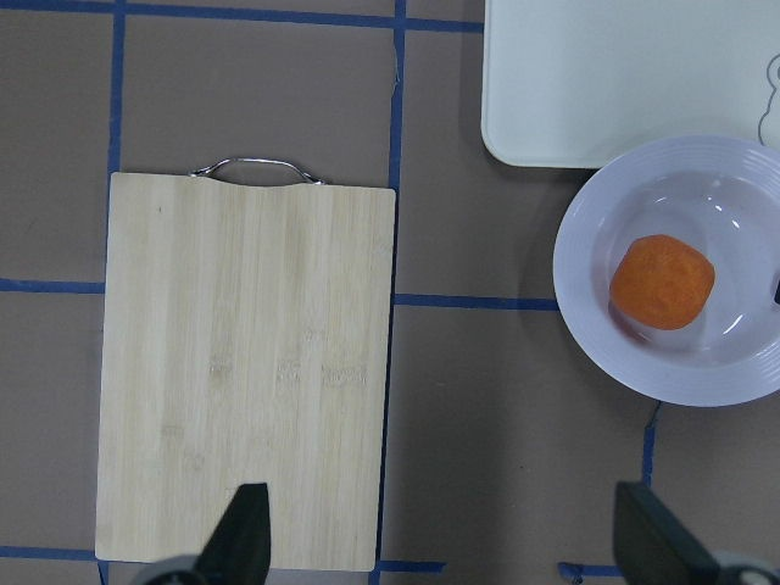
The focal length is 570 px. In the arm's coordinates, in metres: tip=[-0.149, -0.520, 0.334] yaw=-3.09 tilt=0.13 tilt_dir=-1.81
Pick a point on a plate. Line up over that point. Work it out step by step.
Plate: at (705, 191)
Where the gripper would land: (397, 364)
Offset right in the picture: about 0.262 m
Offset up in the picture: about 0.144 m
Picture right, in the arm's axes = (cos(yaw), sin(yaw)) = (cos(-3.09), sin(-3.09)) = (-0.999, -0.052)
Picture up, in the arm's axes = (-sin(yaw), cos(yaw)) = (0.052, -0.999)
Move = offset right * picture right + offset up * picture up = 0.262 * (-0.999, -0.052) + 0.144 * (0.052, -0.999) = (-0.254, -0.157) m
New position = tip + move = (-0.149, -0.520) + (-0.254, -0.157) = (-0.403, -0.677) m
Distance to move = sqrt((-0.254)^2 + (-0.157)^2) = 0.299 m
Already lined up (within 0.02 m)? 0.299 >= 0.02, so no
